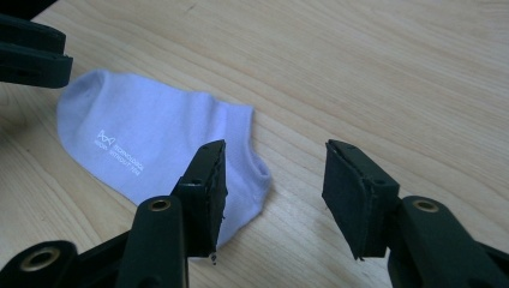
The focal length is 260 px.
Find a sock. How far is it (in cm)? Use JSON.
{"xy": [137, 124], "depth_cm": 18.3}
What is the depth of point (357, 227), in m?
0.08
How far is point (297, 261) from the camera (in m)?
0.13
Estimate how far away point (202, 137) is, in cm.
16.3
